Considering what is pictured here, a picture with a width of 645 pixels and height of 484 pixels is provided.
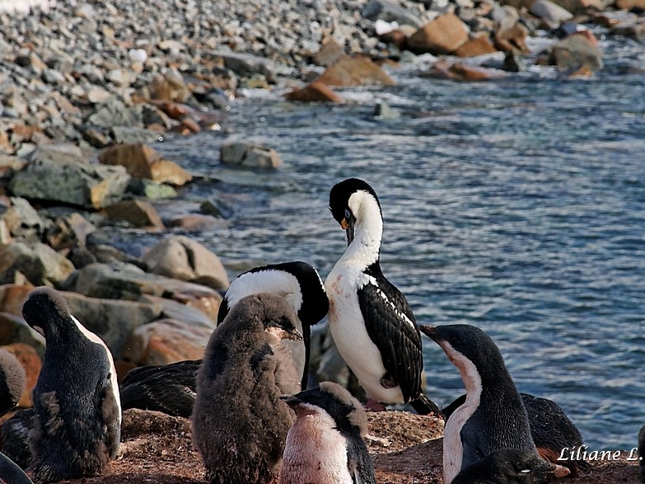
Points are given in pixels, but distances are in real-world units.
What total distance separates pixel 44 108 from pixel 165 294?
863cm

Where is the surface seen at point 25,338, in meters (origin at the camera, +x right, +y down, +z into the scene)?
(-2.53, 0.82, 9.50)

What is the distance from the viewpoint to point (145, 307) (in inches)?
403

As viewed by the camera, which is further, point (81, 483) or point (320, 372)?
point (320, 372)

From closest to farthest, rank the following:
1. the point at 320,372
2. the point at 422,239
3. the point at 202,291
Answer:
1. the point at 320,372
2. the point at 202,291
3. the point at 422,239

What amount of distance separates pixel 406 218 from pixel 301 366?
7.04 metres

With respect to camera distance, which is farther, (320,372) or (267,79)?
(267,79)

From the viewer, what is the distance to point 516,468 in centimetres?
403

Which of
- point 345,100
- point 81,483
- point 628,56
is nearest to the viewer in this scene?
point 81,483

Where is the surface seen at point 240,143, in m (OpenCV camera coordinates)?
(-1.36, -1.64, 18.39)

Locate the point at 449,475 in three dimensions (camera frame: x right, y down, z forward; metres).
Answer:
(0.58, 1.06, 5.05)

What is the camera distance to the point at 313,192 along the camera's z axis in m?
16.8

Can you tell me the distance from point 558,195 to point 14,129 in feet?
28.1

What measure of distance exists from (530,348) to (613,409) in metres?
1.49

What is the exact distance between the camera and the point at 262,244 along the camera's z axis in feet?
47.3

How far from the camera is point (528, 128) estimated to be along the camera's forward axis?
20415mm

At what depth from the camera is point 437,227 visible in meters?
15.0

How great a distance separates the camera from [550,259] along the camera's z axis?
1354 centimetres

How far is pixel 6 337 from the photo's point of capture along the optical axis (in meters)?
9.51

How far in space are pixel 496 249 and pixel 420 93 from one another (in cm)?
1022

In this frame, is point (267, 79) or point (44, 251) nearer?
point (44, 251)

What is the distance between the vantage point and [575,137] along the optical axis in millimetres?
19523

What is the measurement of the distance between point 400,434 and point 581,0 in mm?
27974
